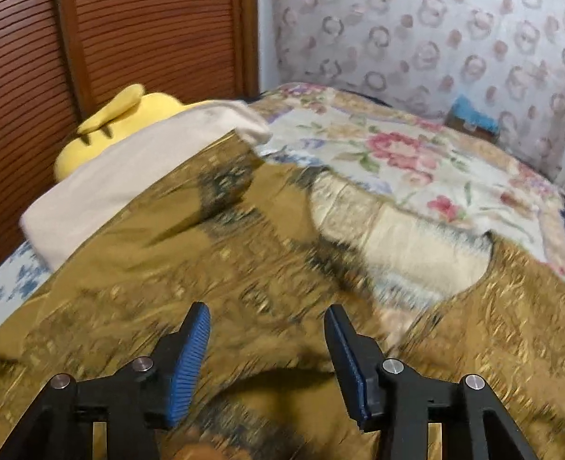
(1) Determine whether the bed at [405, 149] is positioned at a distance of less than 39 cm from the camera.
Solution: No
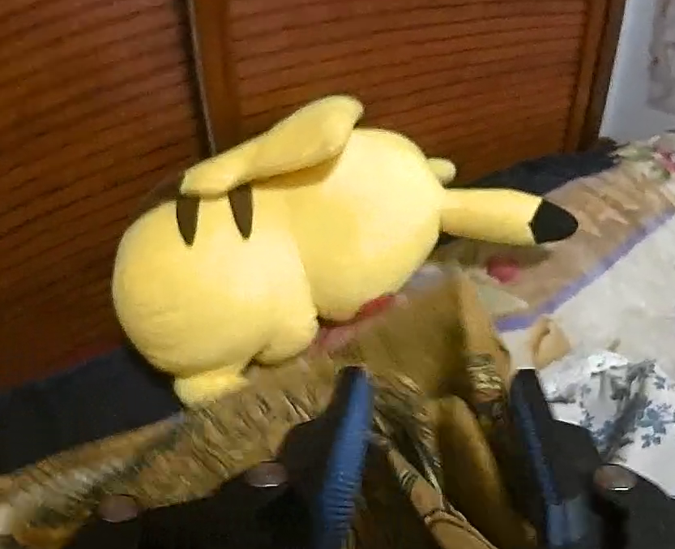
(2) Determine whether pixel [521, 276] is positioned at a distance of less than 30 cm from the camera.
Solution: No
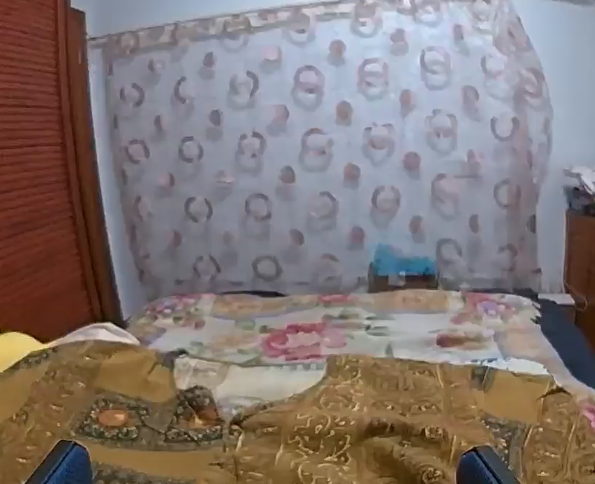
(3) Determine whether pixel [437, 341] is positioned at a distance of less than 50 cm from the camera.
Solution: No
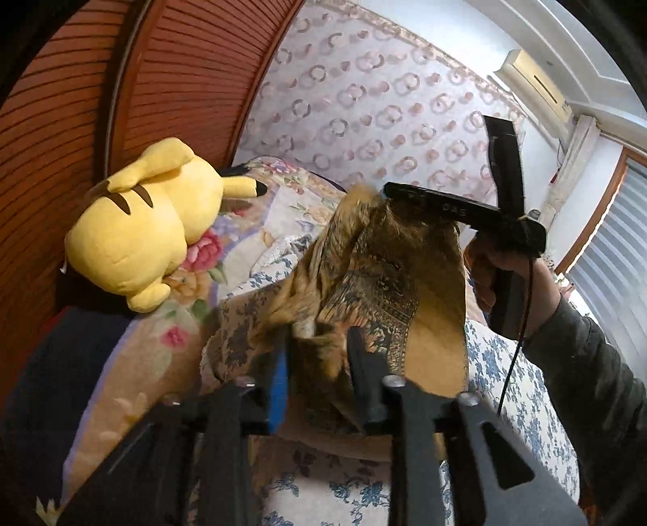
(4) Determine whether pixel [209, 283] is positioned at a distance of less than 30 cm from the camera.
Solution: No
